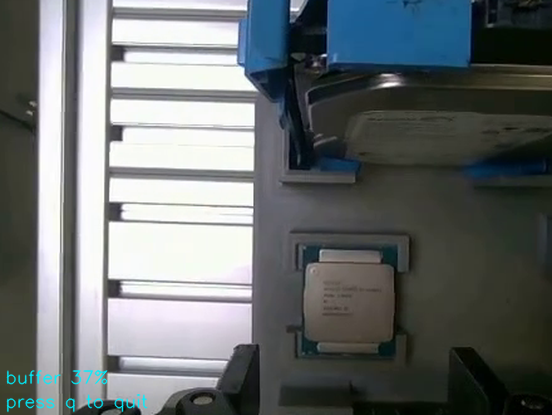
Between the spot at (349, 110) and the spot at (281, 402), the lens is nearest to the spot at (349, 110).
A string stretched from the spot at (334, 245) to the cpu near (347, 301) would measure 2.7 cm.
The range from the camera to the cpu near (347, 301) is 22.8 cm.
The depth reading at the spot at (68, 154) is 26.1 cm.
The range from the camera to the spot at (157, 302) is 25.8 cm.
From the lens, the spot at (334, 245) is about 23.3 cm away.
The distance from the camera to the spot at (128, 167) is 25.9 cm.
